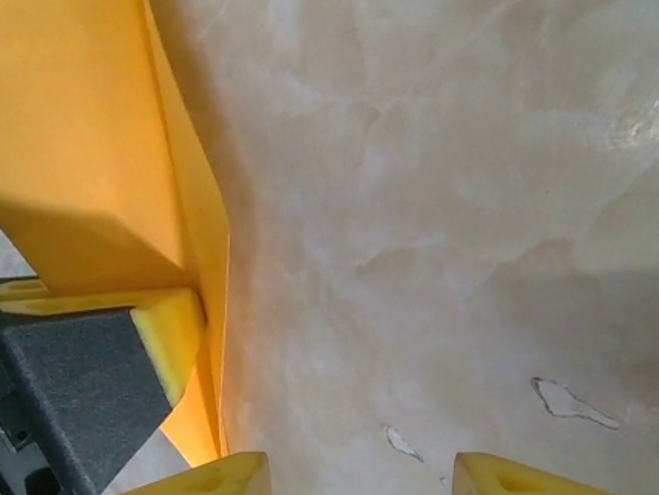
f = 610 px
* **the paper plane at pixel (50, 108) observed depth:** 18 centimeters.
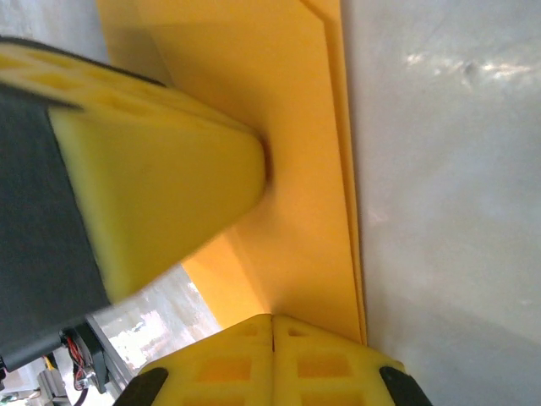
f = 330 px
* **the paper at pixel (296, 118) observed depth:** 7 centimeters.
